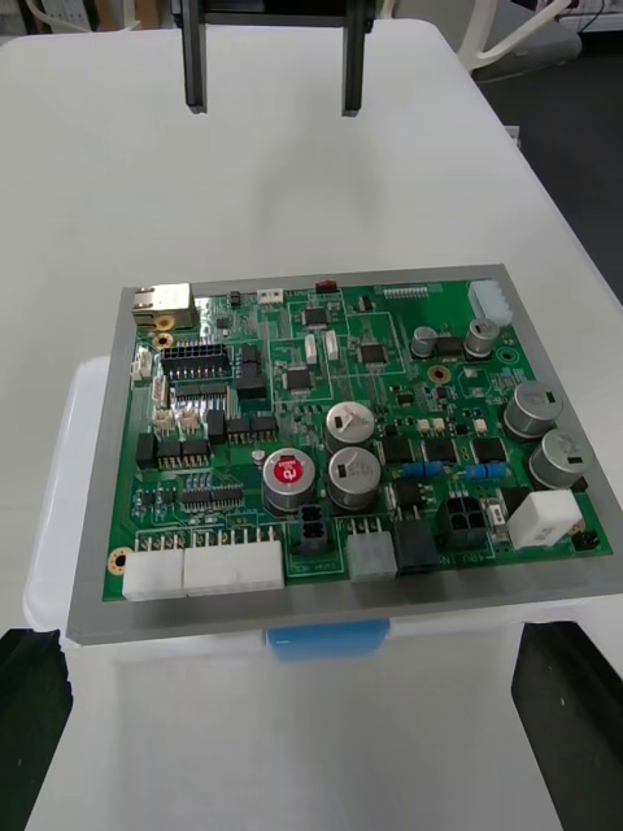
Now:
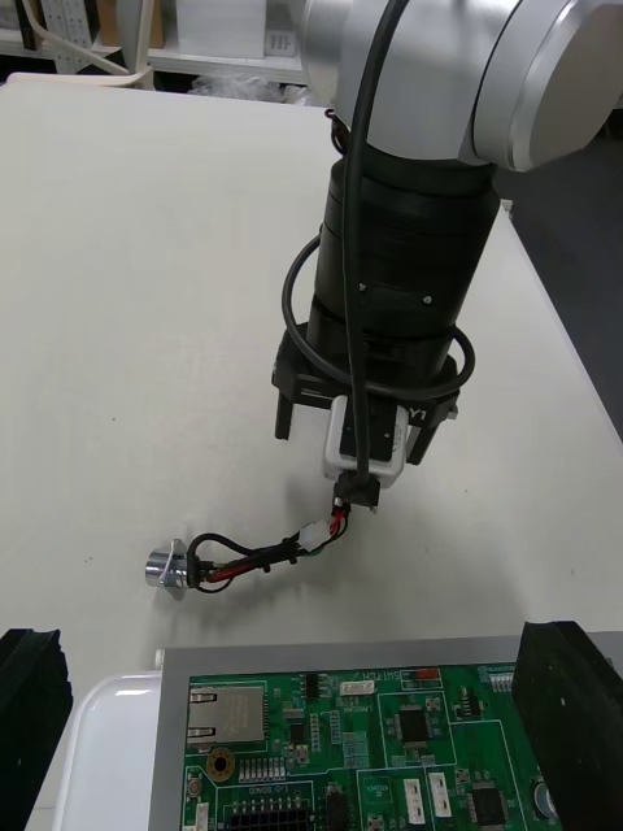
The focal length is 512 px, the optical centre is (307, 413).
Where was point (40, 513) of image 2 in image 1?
[58, 340]
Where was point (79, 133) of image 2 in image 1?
[75, 74]
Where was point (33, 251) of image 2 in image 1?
[40, 164]
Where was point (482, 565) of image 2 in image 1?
hidden
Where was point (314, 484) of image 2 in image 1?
hidden
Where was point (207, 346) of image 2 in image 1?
[193, 214]
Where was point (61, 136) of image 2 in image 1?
[59, 79]
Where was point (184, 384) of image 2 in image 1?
[175, 244]
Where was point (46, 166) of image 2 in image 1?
[47, 102]
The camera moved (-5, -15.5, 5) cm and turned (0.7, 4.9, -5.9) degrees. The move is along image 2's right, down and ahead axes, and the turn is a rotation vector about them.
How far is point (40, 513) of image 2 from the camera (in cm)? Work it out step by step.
In image 1: (58, 340)
Lens distortion: small
With the camera's turn undone = (58, 340) rotated by (-0.7, -4.9, 5.9) degrees = (11, 314)
Disparity in y = 314 - 513 = -199 px
Pixels from centre = 314 - 413 = -99 px
Depth = (focal length * move down - pixels from centre * move ahead) / disparity = (512 * (-15.5) - (-99) * 5) / (-199) = (-7936 - (-495)) / (-199) = -7441 / (-199) = 37.4 cm
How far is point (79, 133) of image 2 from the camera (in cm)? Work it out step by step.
In image 1: (75, 74)
Lens distortion: too large to triangulate
Estimated depth ~ 66.8 cm
